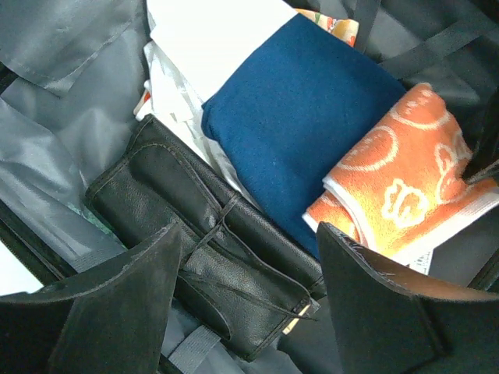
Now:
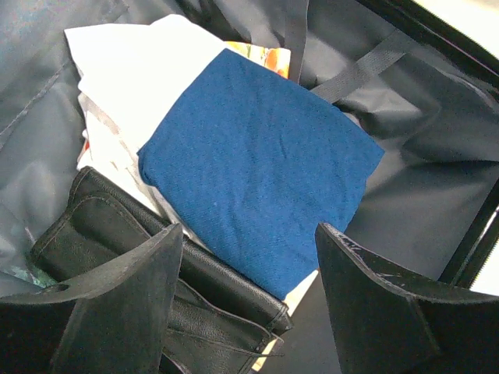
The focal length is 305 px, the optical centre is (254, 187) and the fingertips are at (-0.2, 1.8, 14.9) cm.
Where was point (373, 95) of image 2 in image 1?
[438, 77]
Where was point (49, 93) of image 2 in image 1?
[119, 40]
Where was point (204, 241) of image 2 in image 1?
[257, 198]
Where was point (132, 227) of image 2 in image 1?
[189, 176]
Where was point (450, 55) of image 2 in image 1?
out of view
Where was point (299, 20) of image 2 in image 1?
out of view
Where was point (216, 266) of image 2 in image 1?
[265, 224]
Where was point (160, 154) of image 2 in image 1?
[225, 110]
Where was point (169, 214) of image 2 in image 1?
[223, 170]
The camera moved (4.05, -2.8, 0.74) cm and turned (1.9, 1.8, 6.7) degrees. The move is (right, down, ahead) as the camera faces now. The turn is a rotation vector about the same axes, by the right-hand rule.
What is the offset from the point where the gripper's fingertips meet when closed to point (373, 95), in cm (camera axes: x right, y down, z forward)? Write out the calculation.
Match in image 1: (438, 77)
Lens distortion: small
Corrected for the turn = (438, 77) rotated by (-1.9, -1.8, -6.7) degrees = (410, 71)
Shift in x = 410 - 373 = 37 px
Pixels from centre = 410 - 254 = 156 px
Depth = (focal length · move right - pixels from centre · move ahead) / shift = (305 · 4.05 - 156 · 0.74) / 37 = (1235.25 - 115.44) / 37 = 1119.81 / 37 = 30.3 cm
Right of the camera = (x - centre x) · depth / focal length = (373 - 254) · 30.3 / 305 = 11.8 cm
Down from the camera = (y - centre y) · depth / focal length = (95 - 187) · 30.3 / 305 = -9.1 cm
From the fingertips = (right, down, depth) - fingertips = (11.8, -9.1, 30.3) - (-0.2, 1.8, 14.9) = (12.0, -10.9, 15.4) cm
Would closing now pinch that exact spot? no
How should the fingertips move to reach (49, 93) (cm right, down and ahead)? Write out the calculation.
Match in image 1: (119, 40)
Lens distortion: small
Corrected for the turn = (119, 40) rotated by (-1.9, -1.8, -6.7) degrees = (94, 67)
Shift in x = 94 - 49 = 45 px
Pixels from centre = 94 - 254 = -160 px
Depth = (focal length · move right - pixels from centre · move ahead) / shift = (305 · 4.05 - (-160) · 0.74) / 45 = (1235.25 - (-118.4)) / 45 = 1353.65 / 45 = 30.1 cm
Right of the camera ≈ -20.6 cm
Down from the camera ≈ -9.4 cm
From the fingertips = (right, down, depth) - fingertips = (-20.6, -9.4, 30.1) - (-0.2, 1.8, 14.9) = (-20.4, -11.2, 15.2) cm
Would closing now pinch that exact spot? no
